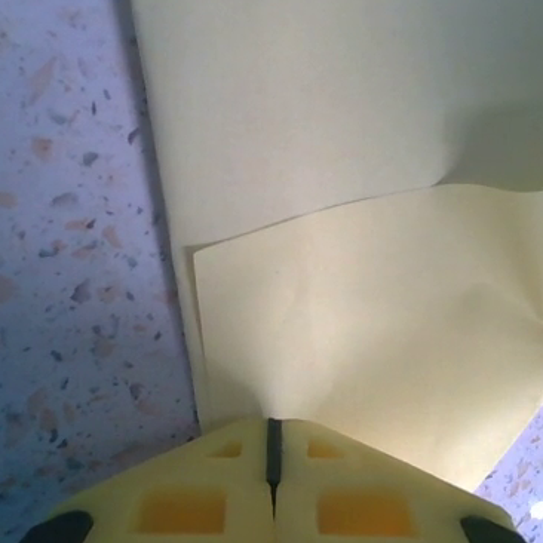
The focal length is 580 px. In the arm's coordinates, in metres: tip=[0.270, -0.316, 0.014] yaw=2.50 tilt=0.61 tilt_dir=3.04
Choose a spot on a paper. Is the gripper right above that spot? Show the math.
Paper: pixel (350, 43)
Spot straight below the gripper: (264, 442)
Error right in the image ~ 0.014 m
Error up in the image ~ 0.064 m
Image right, in the arm's axes = (cos(yaw), sin(yaw)) = (cos(2.50), sin(2.50)) = (-0.801, 0.598)
Image up, in the arm's axes = (-sin(yaw), cos(yaw)) = (-0.598, -0.801)
Move = error right * image right + error up * image up = 0.014 * (-0.801, 0.598) + 0.064 * (-0.598, -0.801) = (-0.049, -0.043) m
Goal = tip + move = (0.270, -0.316) + (-0.049, -0.043) = (0.221, -0.359) m
Distance to move = sqrt((-0.049)**2 + (-0.043)**2) = 0.065 m
Lined up (within 0.02 m)? 0.065 >= 0.02, so no
